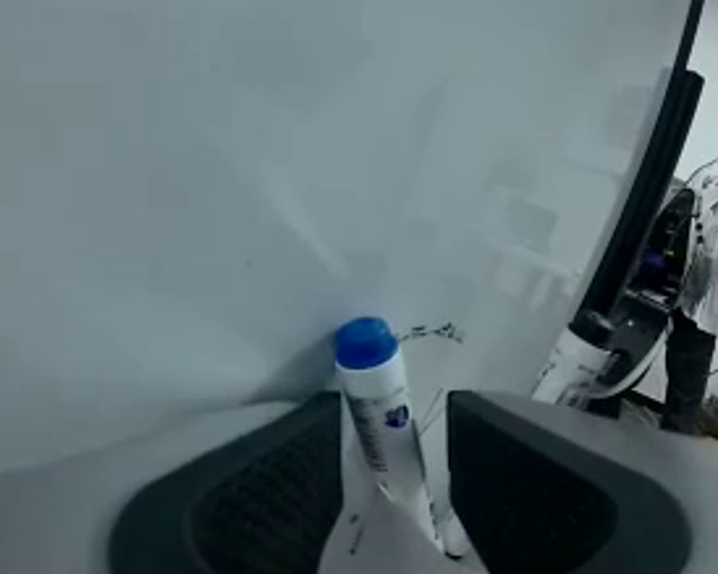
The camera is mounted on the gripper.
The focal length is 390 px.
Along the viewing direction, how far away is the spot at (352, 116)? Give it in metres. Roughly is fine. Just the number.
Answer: 0.08
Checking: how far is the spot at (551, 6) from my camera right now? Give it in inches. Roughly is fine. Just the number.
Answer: 4
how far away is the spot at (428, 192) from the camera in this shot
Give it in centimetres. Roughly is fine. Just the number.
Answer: 10
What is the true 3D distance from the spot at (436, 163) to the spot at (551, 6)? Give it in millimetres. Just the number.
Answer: 66
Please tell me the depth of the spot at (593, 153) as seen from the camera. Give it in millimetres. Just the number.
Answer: 158
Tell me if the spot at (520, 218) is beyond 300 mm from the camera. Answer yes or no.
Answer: no
